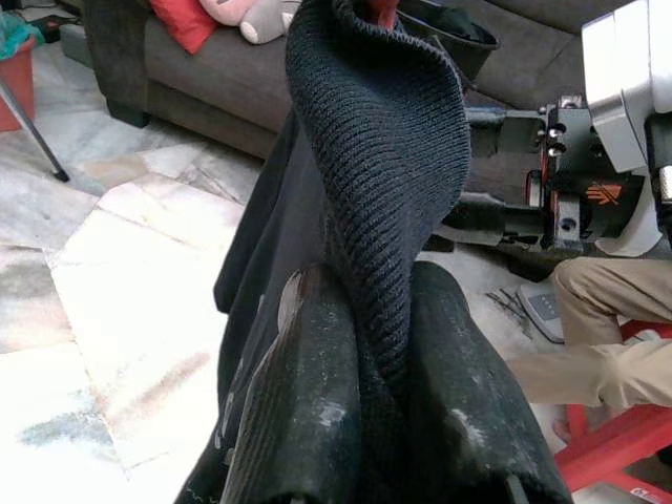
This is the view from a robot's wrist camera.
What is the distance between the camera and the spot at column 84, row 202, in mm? 1086
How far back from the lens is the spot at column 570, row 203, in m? 0.188
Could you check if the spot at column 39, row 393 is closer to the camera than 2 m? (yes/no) Yes.
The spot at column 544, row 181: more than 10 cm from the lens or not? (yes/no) Yes.
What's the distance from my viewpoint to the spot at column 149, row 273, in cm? 100.7
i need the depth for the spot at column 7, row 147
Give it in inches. 44.6
